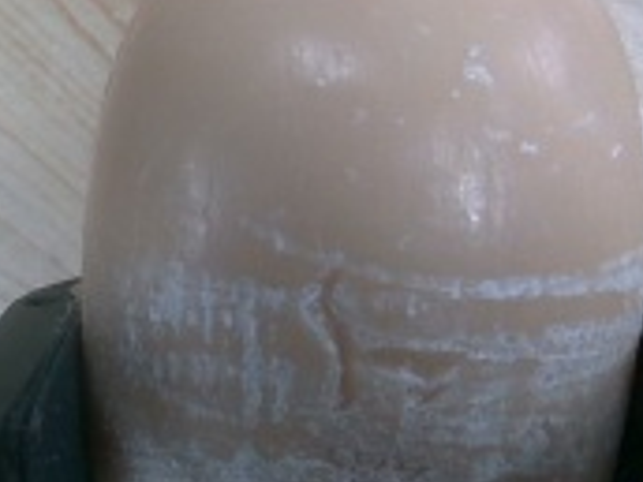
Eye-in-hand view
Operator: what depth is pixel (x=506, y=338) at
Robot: It's about 0.069 m away.
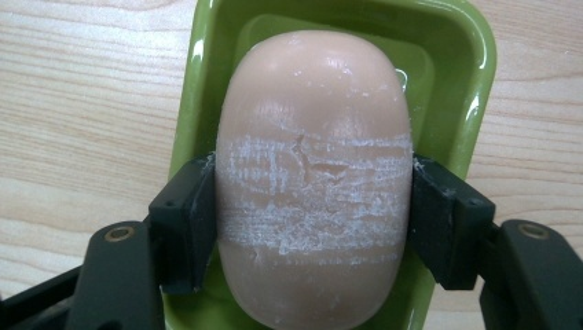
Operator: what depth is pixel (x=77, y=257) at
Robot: It's about 0.137 m away.
